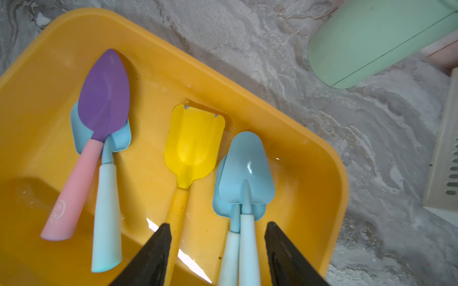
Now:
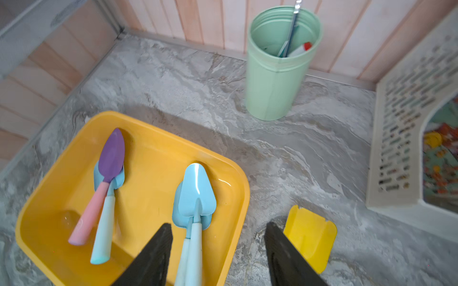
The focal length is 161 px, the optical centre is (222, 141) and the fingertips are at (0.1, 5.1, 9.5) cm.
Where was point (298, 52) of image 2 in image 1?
out of view
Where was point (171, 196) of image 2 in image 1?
[205, 171]
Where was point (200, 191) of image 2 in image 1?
[253, 171]
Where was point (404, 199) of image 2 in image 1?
out of view
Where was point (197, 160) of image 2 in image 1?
[251, 127]
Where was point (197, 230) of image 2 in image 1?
[251, 224]
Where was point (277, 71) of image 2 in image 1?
out of view
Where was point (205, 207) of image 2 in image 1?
[256, 194]
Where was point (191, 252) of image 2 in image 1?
[247, 251]
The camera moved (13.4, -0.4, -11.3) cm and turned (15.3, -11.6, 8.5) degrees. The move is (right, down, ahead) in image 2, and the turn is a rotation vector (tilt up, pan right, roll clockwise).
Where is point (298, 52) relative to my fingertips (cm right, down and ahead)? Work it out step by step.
Same point in image 1: out of view, so can't triangulate
Depth ≈ 25.1 cm
Right of the camera ≈ 11.9 cm
Down from the camera ≈ -13.1 cm
From the fingertips = (right, down, depth) - fingertips = (11.9, -13.1, 25.1) - (0.1, 5.1, 9.5) = (11.8, -18.2, 15.6) cm
Between the fingers? no
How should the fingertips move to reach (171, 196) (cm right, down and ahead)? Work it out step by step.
Same point in image 1: (205, 171)
Lens distortion: small
Corrected for the turn = (205, 171) rotated by (-15.3, 11.6, -8.5) degrees = (246, 219)
Shift in x = 246 - 171 = 75 px
Pixels from centre = 246 - 222 = 24 px
Depth = (focal length * move right - pixels from centre * move ahead) / shift = (161 * 13.4 - 24 * (-11.3)) / 75 = (2157.4 - (-271.2)) / 75 = 2428.6 / 75 = 32.4 cm
Right of the camera ≈ -10.3 cm
Down from the camera ≈ 10.3 cm
From the fingertips = (right, down, depth) - fingertips = (-10.3, 10.3, 32.4) - (0.1, 5.1, 9.5) = (-10.4, 5.2, 22.9) cm
Between the fingers? no
